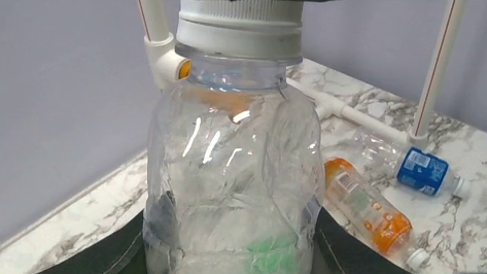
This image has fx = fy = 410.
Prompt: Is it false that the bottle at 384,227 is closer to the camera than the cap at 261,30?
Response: yes

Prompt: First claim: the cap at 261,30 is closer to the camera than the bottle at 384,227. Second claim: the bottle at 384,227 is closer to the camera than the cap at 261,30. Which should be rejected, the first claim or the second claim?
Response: the second claim

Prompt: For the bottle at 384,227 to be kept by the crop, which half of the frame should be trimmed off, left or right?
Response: left

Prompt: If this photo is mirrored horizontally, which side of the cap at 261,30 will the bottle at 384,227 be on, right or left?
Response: left

